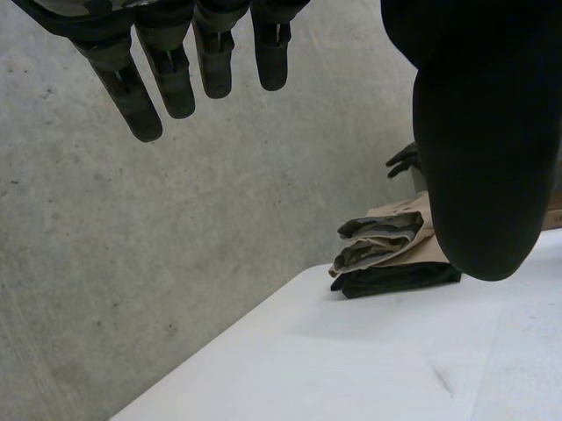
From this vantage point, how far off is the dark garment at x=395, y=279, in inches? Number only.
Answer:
23.6
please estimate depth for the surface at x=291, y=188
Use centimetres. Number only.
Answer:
103.7
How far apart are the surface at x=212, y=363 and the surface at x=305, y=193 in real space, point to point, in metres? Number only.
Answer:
0.594
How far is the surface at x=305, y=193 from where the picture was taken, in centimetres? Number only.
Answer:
107.5
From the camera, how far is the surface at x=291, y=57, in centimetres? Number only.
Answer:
118.0
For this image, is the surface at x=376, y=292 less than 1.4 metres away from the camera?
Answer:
yes
